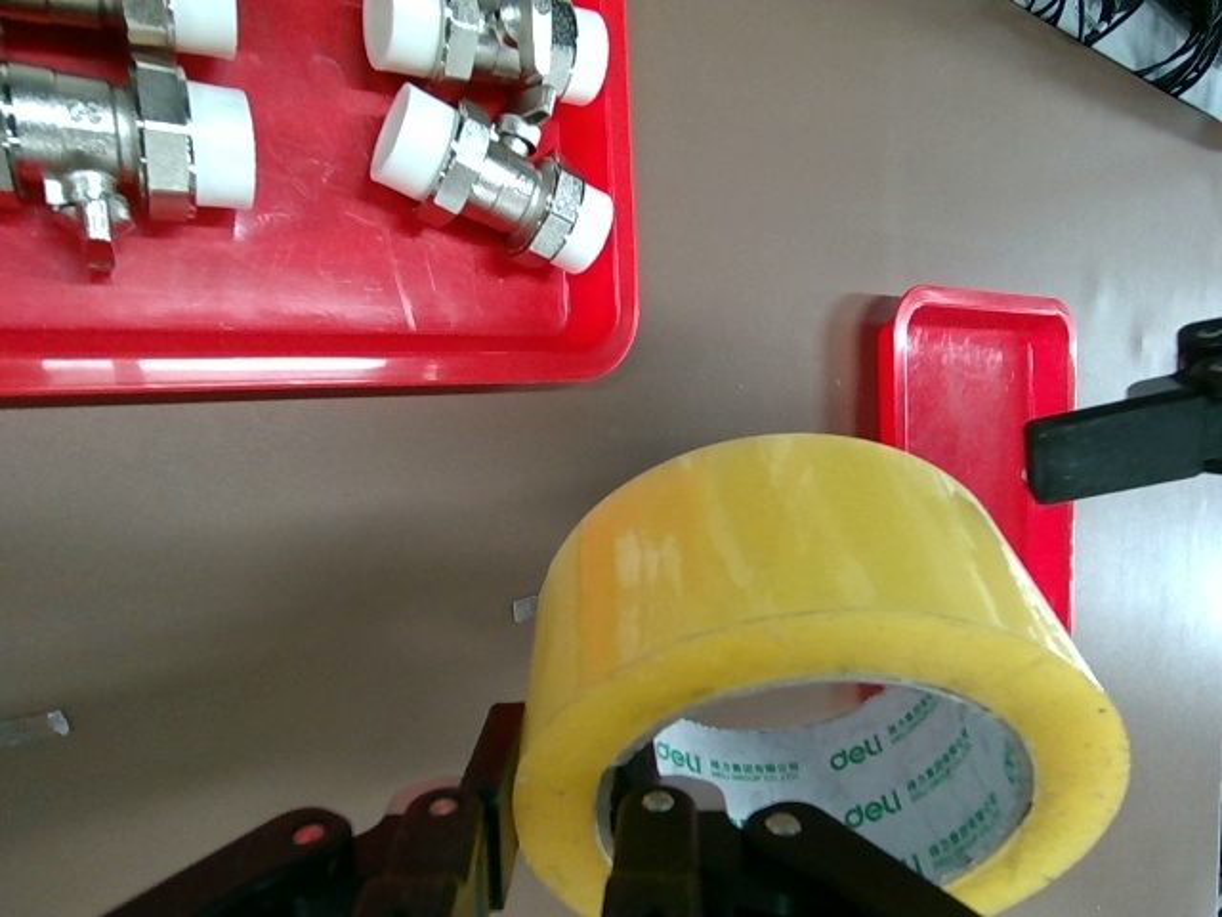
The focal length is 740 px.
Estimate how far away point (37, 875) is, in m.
0.27
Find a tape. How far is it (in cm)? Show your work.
Location: (783, 568)
Edge pixels: (531, 676), (1090, 673)
Apparent size = sqrt((1090 - 531)^2 + (676 - 673)^2) = 559 px
Actual size ≈ 9.3 cm
Distance = focal length * actual size / apparent size = 740 * 9.3 / 559 = 12.3 cm
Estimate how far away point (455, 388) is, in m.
0.35
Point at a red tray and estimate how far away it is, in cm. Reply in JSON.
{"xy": [319, 291], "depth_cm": 31.6}
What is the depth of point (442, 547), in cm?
35.4
